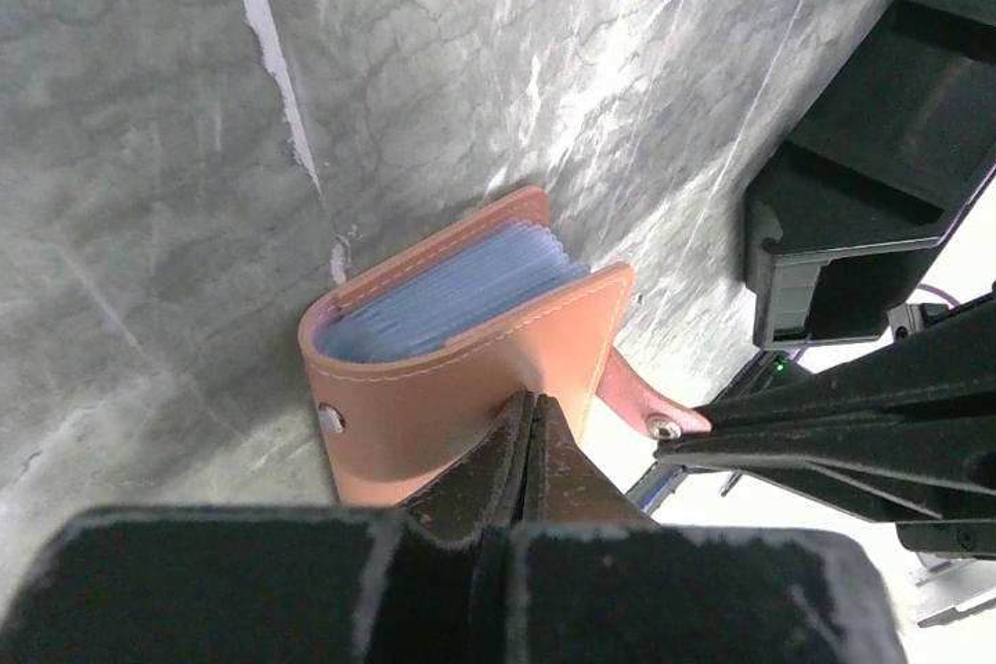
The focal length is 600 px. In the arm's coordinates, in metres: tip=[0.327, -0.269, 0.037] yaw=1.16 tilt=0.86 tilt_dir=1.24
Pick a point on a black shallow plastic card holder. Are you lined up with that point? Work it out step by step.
Black shallow plastic card holder: pixel (873, 179)
Going straight down, the gripper lands at: (458, 348)
Gap right in the image ≈ 0.180 m
Gap up in the image ≈ -0.012 m (measured in the arm's xy plane; from this camera angle, the point appears above the landing spot)
Image right, in the arm's axes = (cos(yaw), sin(yaw)) = (cos(1.16), sin(1.16)) = (0.399, 0.917)
Image up, in the arm's axes = (-sin(yaw), cos(yaw)) = (-0.917, 0.399)
Move = gap right * image right + gap up * image up = 0.180 * (0.399, 0.917) + (-0.012) * (-0.917, 0.399) = (0.083, 0.160) m
New position = tip + move = (0.327, -0.269) + (0.083, 0.160) = (0.410, -0.109) m
Length of the move = sqrt(0.083^2 + 0.160^2) = 0.180 m
Lined up (within 0.02 m)? 0.180 >= 0.02, so no
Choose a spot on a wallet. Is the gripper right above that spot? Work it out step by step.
Wallet: pixel (408, 408)
Going straight down, the gripper lands at: (458, 348)
Gap right in the image ≈ -0.030 m
Gap up in the image ≈ 0.023 m (measured in the arm's xy plane; from this camera angle, the point appears below the landing spot)
Image right, in the arm's axes = (cos(yaw), sin(yaw)) = (cos(1.16), sin(1.16)) = (0.399, 0.917)
Image up, in the arm's axes = (-sin(yaw), cos(yaw)) = (-0.917, 0.399)
Move = gap right * image right + gap up * image up = -0.030 * (0.399, 0.917) + 0.023 * (-0.917, 0.399) = (-0.033, -0.018) m
New position = tip + move = (0.327, -0.269) + (-0.033, -0.018) = (0.294, -0.287) m
Length of the move = sqrt((-0.033)^2 + (-0.018)^2) = 0.038 m
Lined up (within 0.02 m)? 0.038 >= 0.02, so no
